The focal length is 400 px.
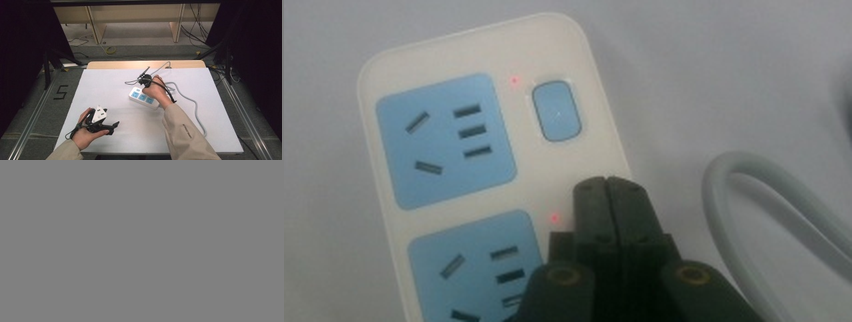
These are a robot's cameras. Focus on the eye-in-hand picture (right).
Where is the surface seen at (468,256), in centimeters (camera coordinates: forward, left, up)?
(10.7, 2.7, -2.6)

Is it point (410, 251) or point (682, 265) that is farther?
point (410, 251)

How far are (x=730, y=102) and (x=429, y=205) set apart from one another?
113 millimetres

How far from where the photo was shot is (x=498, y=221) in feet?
0.360

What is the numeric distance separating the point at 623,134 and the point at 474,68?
2.28 inches

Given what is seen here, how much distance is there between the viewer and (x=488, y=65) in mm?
120

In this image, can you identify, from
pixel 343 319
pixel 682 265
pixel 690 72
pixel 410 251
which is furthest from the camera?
pixel 690 72

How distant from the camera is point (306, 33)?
0.149m

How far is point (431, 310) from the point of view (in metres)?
0.104

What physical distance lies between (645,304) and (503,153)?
0.058 meters

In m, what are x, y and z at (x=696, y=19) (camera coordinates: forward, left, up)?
(0.158, -0.050, 0.055)

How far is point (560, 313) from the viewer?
2.37 inches

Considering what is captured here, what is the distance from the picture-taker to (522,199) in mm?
111

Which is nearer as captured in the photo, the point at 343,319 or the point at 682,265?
the point at 682,265

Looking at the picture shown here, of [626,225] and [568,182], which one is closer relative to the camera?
[626,225]

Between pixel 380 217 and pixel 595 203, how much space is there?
0.288ft

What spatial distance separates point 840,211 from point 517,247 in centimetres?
12.0

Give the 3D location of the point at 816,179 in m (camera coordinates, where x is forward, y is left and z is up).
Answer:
(0.147, -0.092, -0.007)

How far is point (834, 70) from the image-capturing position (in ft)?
0.512

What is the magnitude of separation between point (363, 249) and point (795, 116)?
0.164 m

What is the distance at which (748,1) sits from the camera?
6.31 inches

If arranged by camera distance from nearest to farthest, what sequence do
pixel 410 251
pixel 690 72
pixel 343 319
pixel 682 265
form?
pixel 682 265 → pixel 410 251 → pixel 343 319 → pixel 690 72

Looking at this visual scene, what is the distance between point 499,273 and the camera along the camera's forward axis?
0.107 metres
